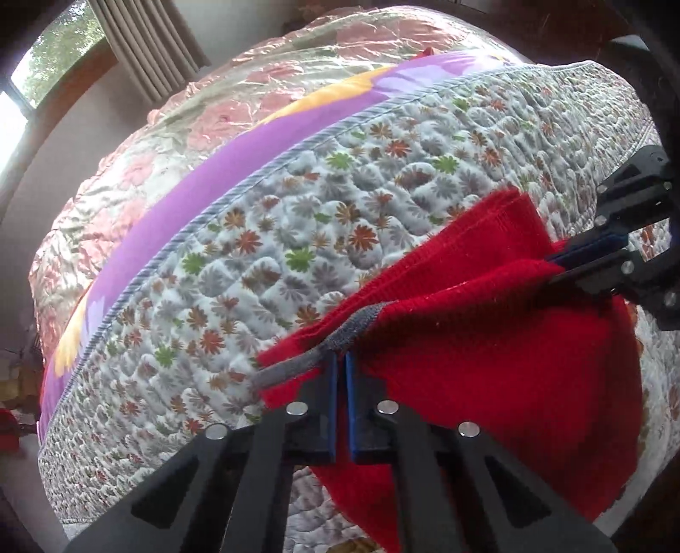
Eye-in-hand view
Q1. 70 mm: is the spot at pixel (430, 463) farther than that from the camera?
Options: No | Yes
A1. No

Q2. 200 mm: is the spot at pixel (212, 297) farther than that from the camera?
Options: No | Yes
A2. No

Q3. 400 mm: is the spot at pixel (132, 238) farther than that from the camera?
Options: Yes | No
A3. No

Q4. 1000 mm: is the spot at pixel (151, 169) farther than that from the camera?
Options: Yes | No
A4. No

